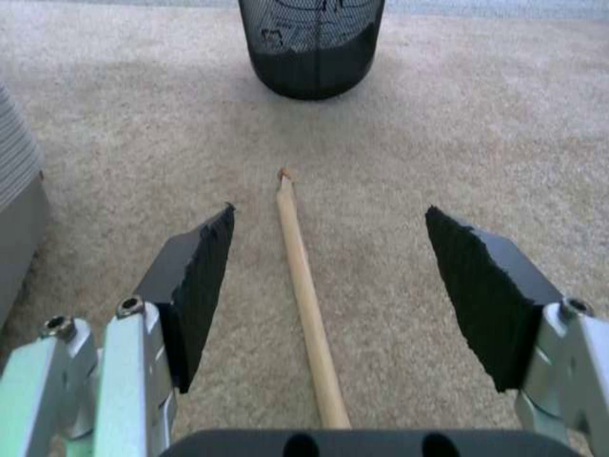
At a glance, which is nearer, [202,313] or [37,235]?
[202,313]

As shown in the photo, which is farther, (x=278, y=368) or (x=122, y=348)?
(x=278, y=368)

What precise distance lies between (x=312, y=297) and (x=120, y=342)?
149 mm

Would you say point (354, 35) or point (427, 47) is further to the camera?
point (427, 47)

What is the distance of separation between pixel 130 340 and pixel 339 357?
14.2cm

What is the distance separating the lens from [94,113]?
14.49 inches

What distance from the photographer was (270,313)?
0.209m

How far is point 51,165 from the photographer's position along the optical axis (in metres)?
0.300

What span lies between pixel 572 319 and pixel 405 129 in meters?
0.326

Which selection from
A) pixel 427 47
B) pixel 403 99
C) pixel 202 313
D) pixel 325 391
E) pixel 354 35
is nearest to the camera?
pixel 202 313

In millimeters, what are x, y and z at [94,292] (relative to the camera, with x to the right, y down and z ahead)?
(-148, 34, 212)

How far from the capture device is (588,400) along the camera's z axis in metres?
0.065

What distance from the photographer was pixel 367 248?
0.249 metres

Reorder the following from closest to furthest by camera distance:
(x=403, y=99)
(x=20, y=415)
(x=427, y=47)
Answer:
(x=20, y=415) → (x=403, y=99) → (x=427, y=47)

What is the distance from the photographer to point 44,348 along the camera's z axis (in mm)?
71

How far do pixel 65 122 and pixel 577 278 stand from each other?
52.4cm

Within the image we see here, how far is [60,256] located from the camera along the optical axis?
23.1 centimetres

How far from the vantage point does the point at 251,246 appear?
246 millimetres

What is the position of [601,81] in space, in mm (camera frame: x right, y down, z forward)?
(510, -189, 519)

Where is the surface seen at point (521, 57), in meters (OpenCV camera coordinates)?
(0.424, -0.250, 0.588)

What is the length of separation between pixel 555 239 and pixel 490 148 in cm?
12.5

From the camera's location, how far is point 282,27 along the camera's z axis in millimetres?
372

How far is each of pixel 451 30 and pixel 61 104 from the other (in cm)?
73.0
